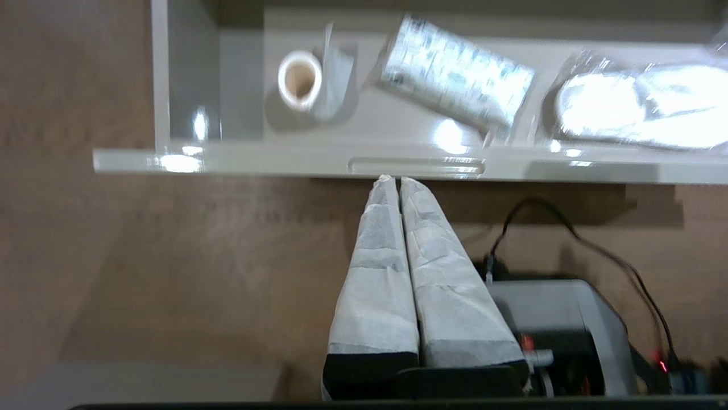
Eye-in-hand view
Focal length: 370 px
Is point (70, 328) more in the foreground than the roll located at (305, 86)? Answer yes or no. No
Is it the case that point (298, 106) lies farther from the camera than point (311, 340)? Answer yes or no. No
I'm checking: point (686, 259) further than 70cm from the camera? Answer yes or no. Yes
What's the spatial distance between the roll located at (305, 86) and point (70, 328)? 93.8cm
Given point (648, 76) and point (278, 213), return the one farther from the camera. Point (278, 213)
